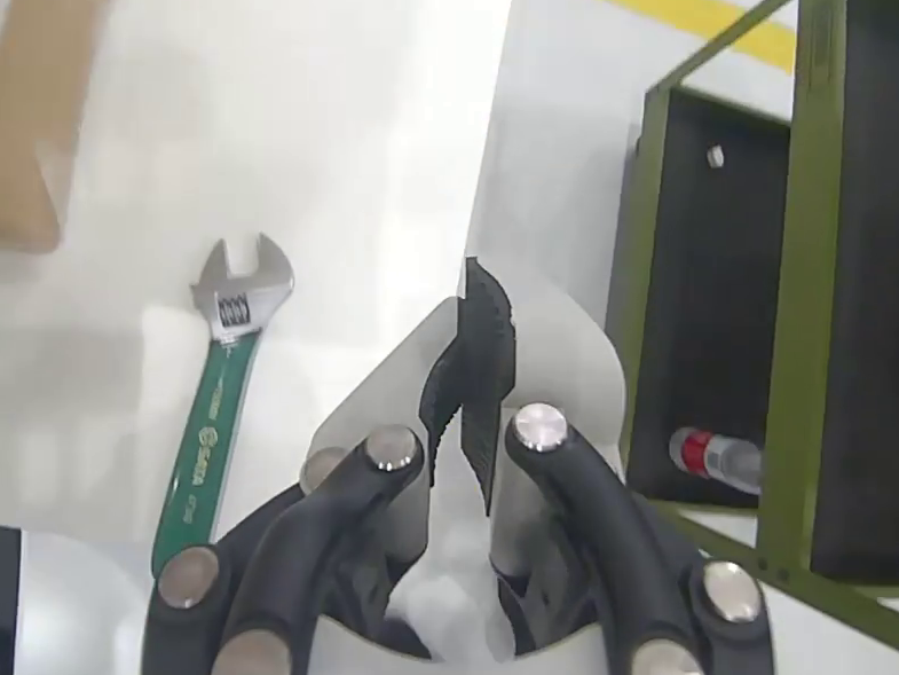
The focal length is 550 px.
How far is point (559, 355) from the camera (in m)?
0.100
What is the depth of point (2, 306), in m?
0.229
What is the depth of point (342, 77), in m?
0.267
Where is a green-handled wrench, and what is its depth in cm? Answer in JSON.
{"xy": [235, 307], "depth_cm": 24.5}
